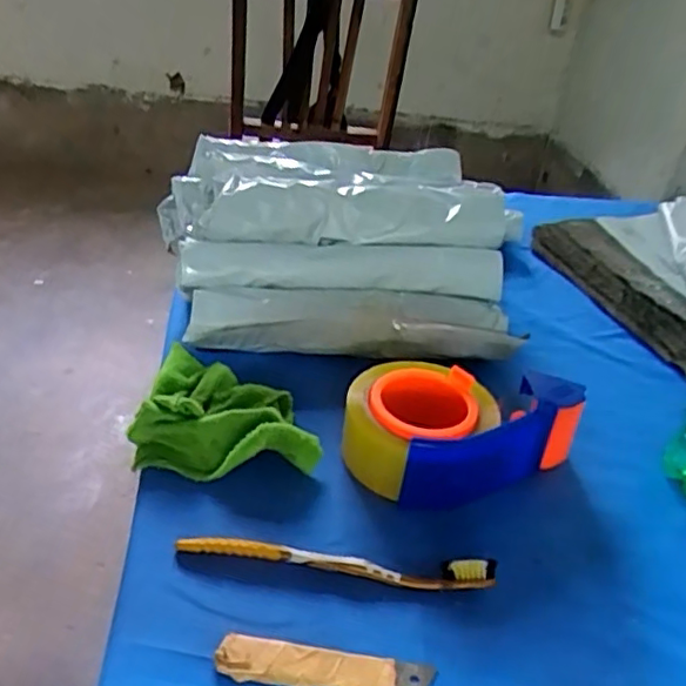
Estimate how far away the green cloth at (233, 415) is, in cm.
49.0
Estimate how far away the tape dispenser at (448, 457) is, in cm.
46.8
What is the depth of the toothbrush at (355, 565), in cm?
39.9
